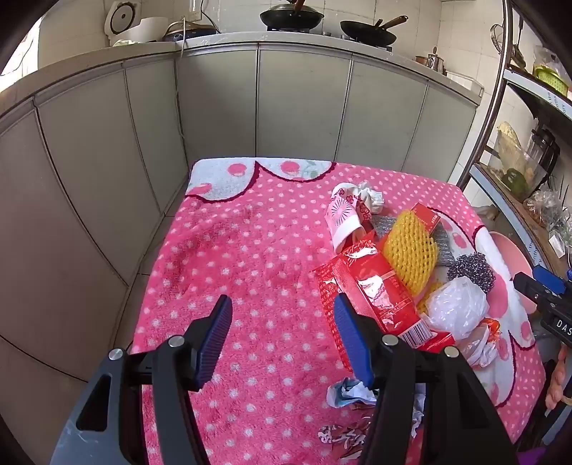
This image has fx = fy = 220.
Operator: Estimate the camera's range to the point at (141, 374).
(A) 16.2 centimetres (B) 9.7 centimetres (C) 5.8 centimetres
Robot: C
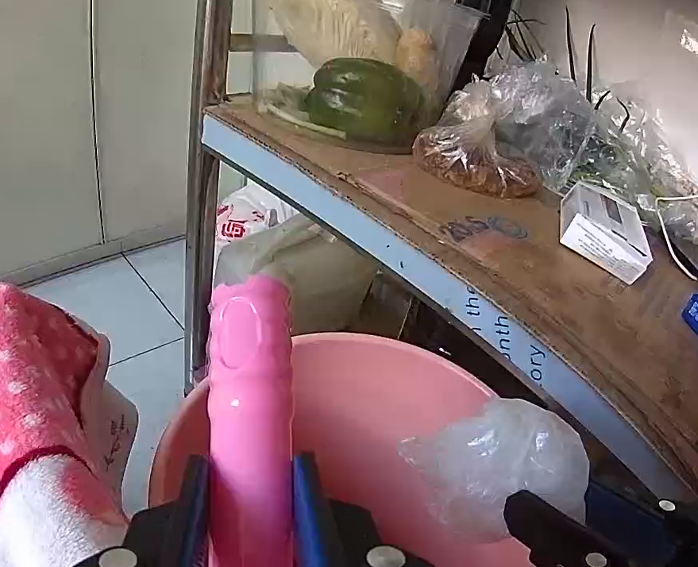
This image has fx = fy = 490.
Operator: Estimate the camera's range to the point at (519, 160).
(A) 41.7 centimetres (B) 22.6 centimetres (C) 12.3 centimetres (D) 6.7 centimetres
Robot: A
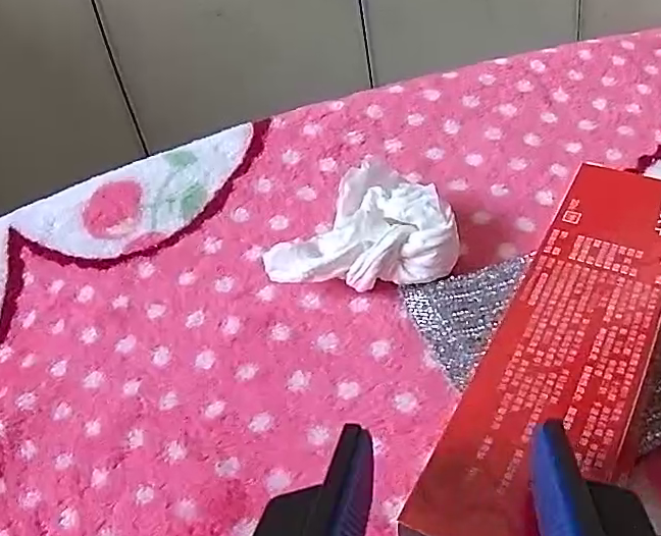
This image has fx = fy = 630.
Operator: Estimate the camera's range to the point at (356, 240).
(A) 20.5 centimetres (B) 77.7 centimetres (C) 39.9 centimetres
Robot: A
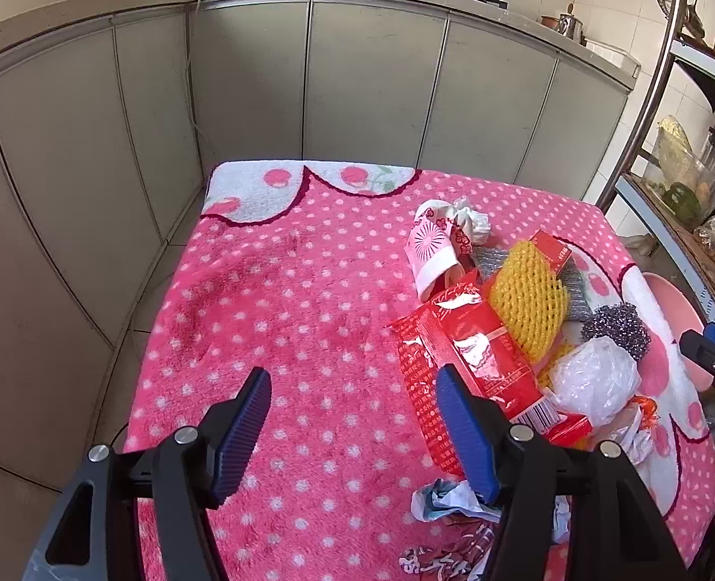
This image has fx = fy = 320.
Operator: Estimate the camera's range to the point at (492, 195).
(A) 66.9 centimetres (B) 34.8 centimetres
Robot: B
